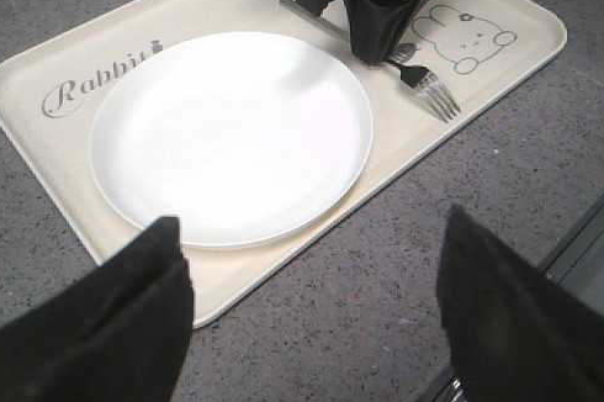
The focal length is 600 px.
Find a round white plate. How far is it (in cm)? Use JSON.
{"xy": [237, 133], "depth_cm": 41.1}
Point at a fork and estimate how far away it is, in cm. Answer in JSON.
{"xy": [428, 86], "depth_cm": 42.3}
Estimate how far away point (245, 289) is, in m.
0.33
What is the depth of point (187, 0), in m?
0.51
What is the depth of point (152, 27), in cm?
49.2
